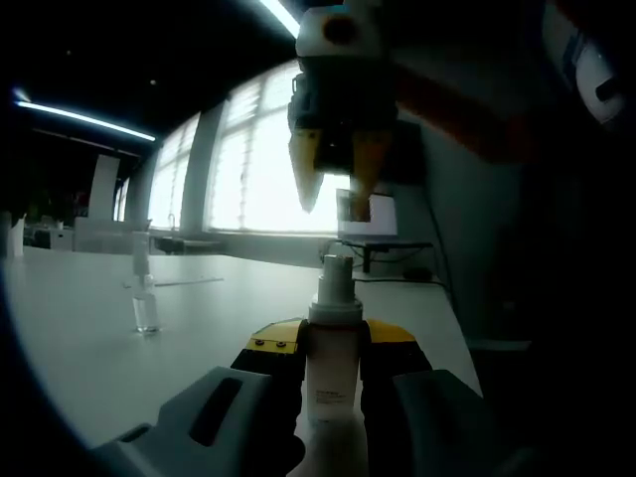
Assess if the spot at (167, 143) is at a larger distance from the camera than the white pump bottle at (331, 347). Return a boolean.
true

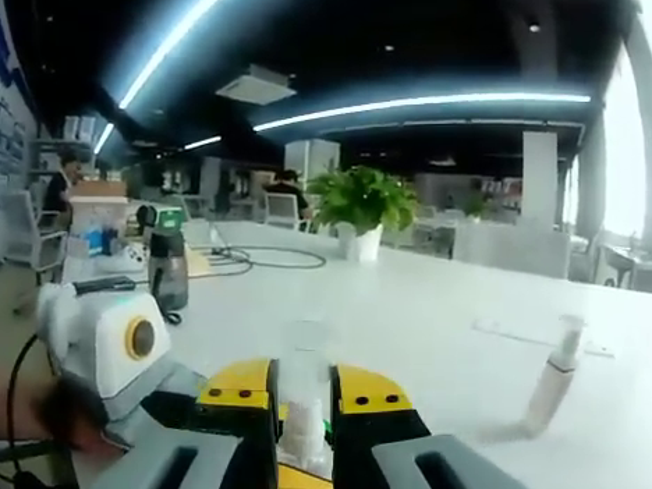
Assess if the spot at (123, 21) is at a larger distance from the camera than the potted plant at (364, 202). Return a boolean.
true

